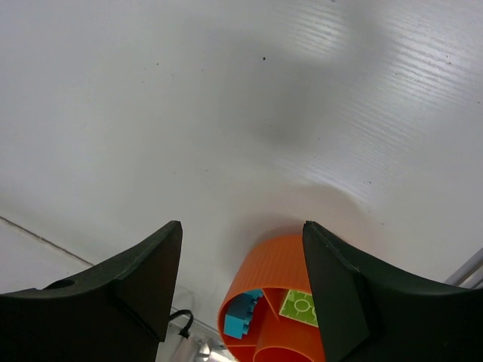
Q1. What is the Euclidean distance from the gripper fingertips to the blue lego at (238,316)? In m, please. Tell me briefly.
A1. roughly 0.179 m

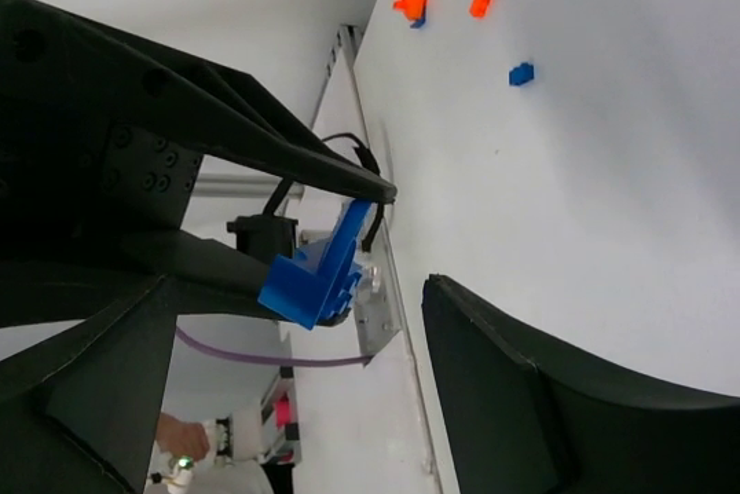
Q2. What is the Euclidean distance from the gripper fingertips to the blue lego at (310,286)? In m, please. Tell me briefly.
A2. roughly 0.010 m

